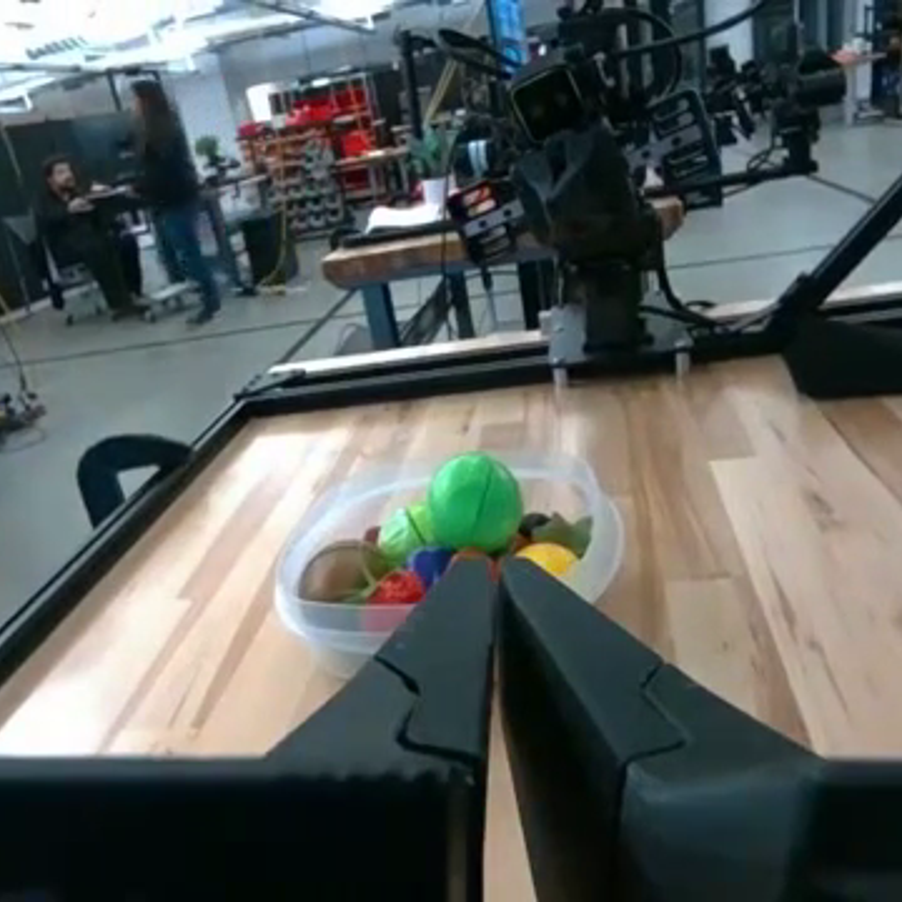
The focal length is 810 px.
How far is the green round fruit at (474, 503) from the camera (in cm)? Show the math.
Real size: about 4.4 cm
Opposite edges: (429, 503), (519, 503)
Size in pixels = 519 - 429 = 90 px
Distance = focal length * real size / size in pixels = 810 * 4.4 / 90 = 39.6 cm
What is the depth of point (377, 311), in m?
1.803
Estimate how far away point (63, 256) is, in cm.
460.4
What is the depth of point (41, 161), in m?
4.544
